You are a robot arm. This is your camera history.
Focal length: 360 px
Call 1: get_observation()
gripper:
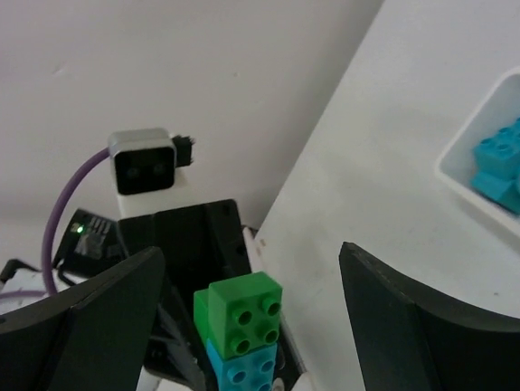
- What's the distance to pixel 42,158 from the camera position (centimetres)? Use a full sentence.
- The camera is separated from pixel 42,158 by 67.0 cm.
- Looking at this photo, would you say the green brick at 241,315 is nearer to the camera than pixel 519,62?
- Yes
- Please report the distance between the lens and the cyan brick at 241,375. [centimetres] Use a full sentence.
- The picture puts the cyan brick at 241,375 at a depth of 17.8 cm.
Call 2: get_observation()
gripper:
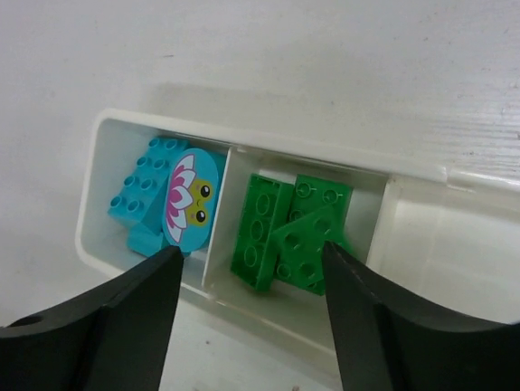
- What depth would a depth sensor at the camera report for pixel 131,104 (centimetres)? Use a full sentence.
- Along the camera's viewing axis, pixel 131,104 is 29.5 cm out.
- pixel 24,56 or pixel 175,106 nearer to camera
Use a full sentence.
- When pixel 24,56 and pixel 175,106 are compared by distance to the camera, the closer is pixel 175,106.
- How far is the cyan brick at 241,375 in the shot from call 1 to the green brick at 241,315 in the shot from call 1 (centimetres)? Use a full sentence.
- Measured in 3D, the distance from the cyan brick at 241,375 in the shot from call 1 to the green brick at 241,315 in the shot from call 1 is 3.4 cm.
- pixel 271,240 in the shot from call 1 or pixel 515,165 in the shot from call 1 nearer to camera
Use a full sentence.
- Between pixel 515,165 in the shot from call 1 and pixel 271,240 in the shot from call 1, the nearer to the camera turns out to be pixel 515,165 in the shot from call 1.
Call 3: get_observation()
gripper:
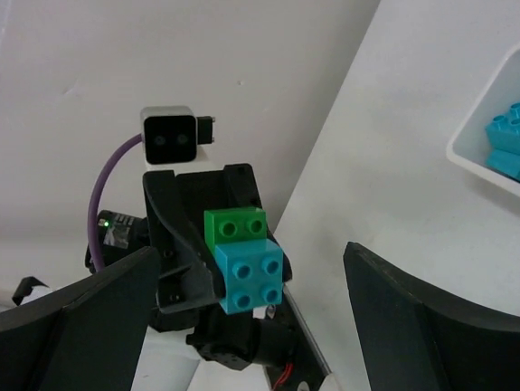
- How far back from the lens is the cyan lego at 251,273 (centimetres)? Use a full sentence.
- The depth of the cyan lego at 251,273 is 17.8 cm.
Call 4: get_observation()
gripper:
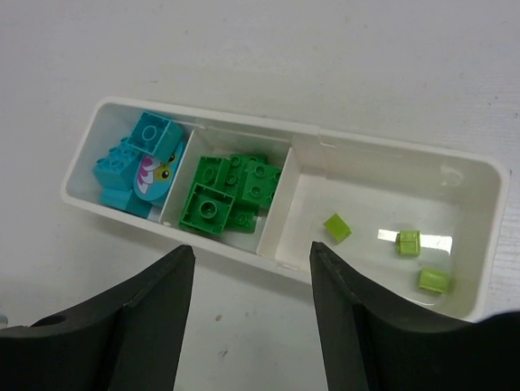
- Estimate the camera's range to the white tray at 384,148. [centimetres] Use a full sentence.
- The camera sees the white tray at 384,148 at a depth of 22.4 cm.
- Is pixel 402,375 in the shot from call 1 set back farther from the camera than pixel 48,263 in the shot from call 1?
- No
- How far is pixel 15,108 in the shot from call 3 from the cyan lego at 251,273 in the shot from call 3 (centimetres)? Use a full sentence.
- The real-world distance between pixel 15,108 in the shot from call 3 and the cyan lego at 251,273 in the shot from call 3 is approximately 64.9 cm.
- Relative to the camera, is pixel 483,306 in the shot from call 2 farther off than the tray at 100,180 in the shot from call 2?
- No
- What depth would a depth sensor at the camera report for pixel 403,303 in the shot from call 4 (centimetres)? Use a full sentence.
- The camera's distance to pixel 403,303 in the shot from call 4 comes out to 8.3 cm.
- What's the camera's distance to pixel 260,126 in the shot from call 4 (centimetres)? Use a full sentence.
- The distance between the lens and pixel 260,126 in the shot from call 4 is 25.0 cm.
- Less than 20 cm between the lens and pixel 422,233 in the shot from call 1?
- No
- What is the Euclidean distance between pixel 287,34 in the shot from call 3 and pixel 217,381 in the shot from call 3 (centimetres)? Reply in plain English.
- Straight-line distance, pixel 287,34 in the shot from call 3 to pixel 217,381 in the shot from call 3: 71.3 cm.
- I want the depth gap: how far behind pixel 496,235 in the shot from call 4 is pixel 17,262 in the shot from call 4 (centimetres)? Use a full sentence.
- Relative to the camera, pixel 17,262 in the shot from call 4 is deeper than pixel 496,235 in the shot from call 4 by 18.6 cm.
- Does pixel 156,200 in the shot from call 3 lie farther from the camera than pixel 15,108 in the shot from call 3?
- No
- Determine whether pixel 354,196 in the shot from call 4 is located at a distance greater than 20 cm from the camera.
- Yes
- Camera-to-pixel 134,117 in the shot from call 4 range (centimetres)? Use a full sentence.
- The z-distance from the camera to pixel 134,117 in the shot from call 4 is 31.2 cm.
